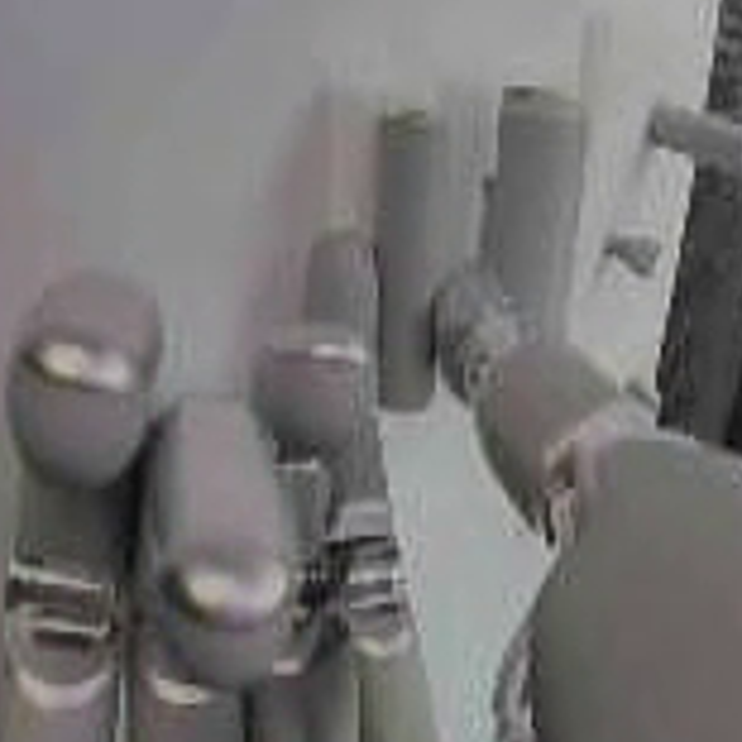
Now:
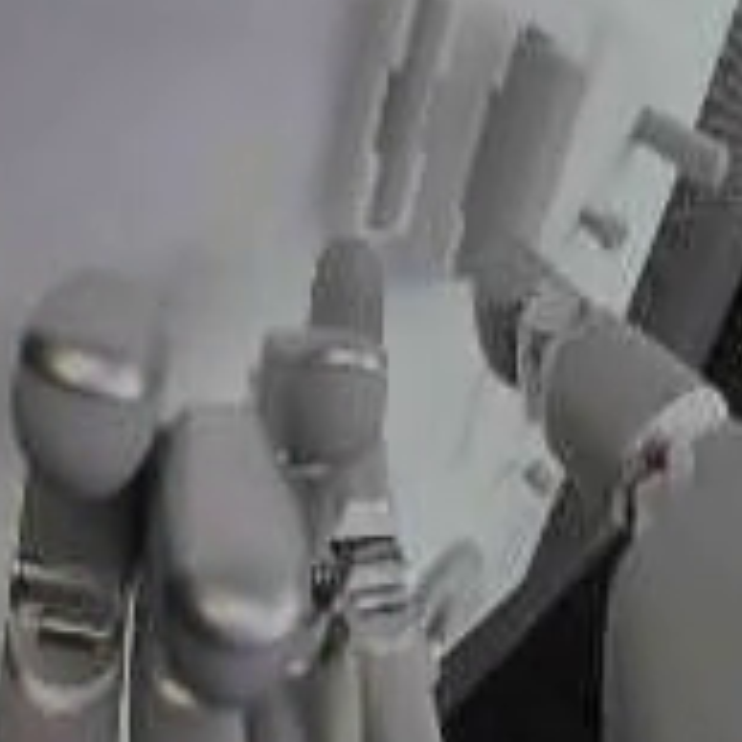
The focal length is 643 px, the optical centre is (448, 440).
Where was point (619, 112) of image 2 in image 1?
[629, 118]
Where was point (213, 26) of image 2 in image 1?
[168, 212]
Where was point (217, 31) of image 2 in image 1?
[174, 215]
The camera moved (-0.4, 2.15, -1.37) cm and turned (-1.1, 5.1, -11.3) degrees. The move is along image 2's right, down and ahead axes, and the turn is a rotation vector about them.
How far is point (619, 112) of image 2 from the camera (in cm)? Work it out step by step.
In image 1: (629, 118)
Lens distortion: too large to triangulate
Depth ~ 25.3 cm
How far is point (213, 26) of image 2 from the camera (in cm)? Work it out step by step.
In image 1: (168, 212)
Lens distortion: too large to triangulate
Depth ~ 11.1 cm
